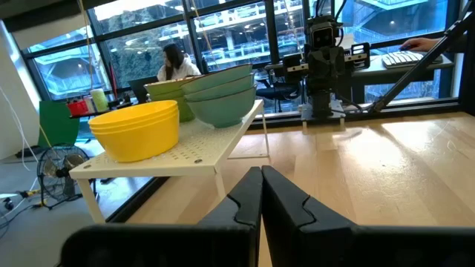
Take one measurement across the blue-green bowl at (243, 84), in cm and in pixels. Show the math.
Real span ≈ 10.1 cm
Opposite edges: (189, 101), (254, 80)
Span in the image = sqrt((254 - 189)^2 + (101 - 80)^2) = 68 px
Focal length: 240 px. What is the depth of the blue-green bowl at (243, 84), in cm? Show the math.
Depth = focal length * real span / span in the image = 240 * 10.1 / 68 = 35.6 cm
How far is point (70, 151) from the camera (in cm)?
227.0
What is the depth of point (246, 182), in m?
0.08
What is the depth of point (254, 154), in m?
0.61
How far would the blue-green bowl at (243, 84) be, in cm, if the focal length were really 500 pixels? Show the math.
Depth = focal length * real span / span in the image = 500 * 10.1 / 68 = 74.3 cm
